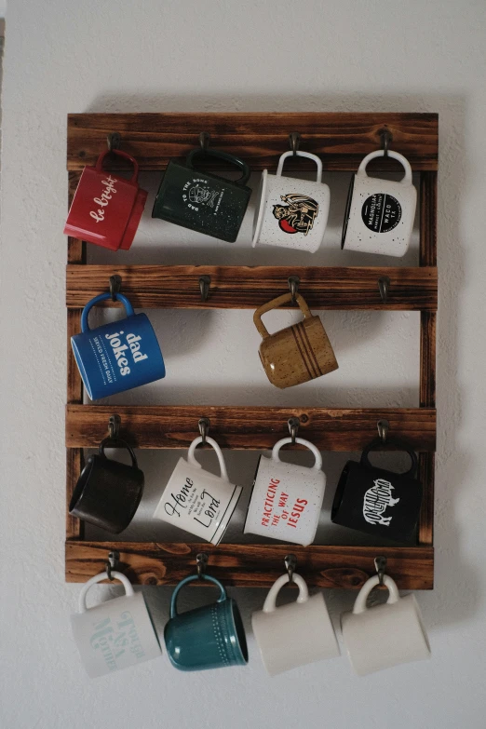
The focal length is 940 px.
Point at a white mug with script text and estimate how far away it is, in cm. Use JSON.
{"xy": [199, 497], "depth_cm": 108.2}
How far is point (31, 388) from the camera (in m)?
1.177
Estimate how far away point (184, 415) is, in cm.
112.0
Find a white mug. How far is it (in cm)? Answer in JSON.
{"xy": [380, 210], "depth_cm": 108.3}
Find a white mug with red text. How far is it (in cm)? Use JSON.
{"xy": [287, 497], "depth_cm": 108.0}
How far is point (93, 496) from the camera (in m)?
1.072
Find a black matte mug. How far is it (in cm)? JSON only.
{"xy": [379, 497], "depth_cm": 107.8}
